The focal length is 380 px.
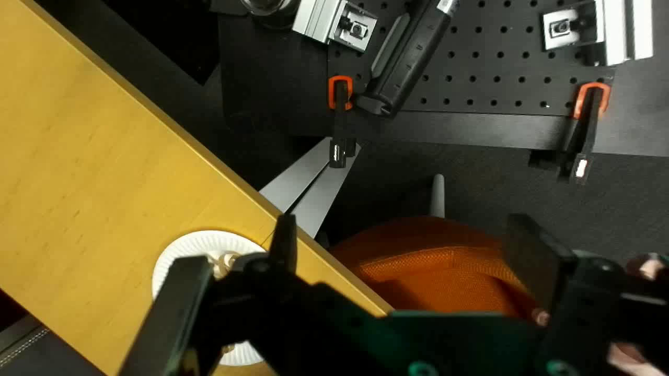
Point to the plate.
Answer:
(177, 250)

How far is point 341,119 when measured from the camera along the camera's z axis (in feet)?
1.416

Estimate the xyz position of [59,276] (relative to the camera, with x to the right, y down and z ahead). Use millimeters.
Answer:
(-457, 146, 638)

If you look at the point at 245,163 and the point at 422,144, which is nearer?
the point at 422,144

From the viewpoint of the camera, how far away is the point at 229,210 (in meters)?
0.541

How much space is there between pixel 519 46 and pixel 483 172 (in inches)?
33.32

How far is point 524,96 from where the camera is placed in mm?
416

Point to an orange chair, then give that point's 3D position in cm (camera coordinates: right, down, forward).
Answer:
(439, 267), at (16.8, 12.5, 60.9)

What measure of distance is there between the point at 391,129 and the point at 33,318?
742 millimetres

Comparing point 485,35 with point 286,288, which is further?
point 485,35

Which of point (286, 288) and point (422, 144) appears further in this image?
point (422, 144)

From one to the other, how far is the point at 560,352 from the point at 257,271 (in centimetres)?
7.7

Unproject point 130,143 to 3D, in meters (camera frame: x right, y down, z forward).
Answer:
(-0.286, -0.064, 0.540)

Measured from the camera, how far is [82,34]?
4.323ft

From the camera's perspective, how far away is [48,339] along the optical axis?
2.294ft

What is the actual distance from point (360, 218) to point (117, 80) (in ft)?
3.060

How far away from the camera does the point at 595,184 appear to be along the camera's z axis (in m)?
1.155

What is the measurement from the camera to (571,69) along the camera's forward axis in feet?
1.314

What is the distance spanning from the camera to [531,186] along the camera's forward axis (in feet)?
3.891
